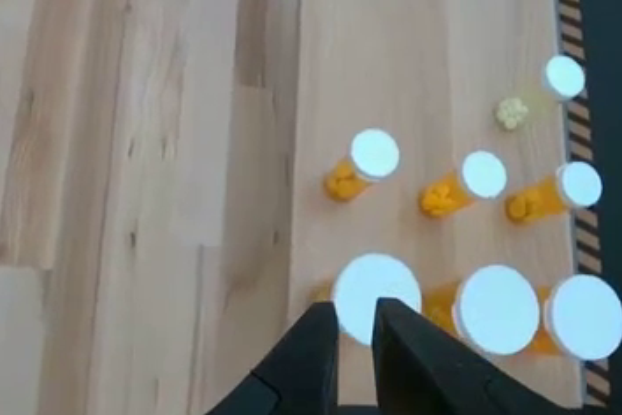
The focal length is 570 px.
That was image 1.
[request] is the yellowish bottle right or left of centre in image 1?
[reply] right
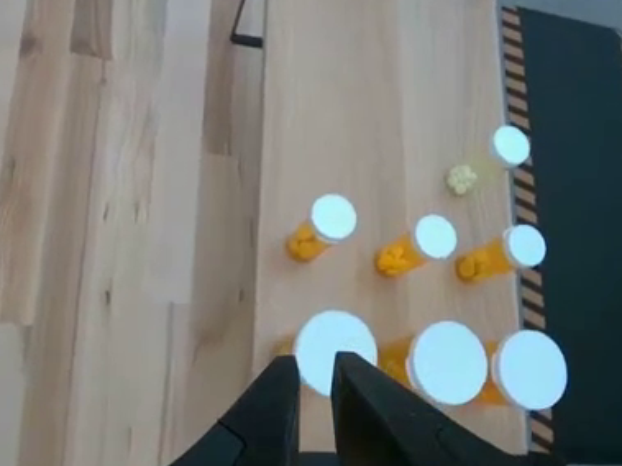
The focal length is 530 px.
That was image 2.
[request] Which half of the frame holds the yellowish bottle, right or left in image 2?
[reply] right
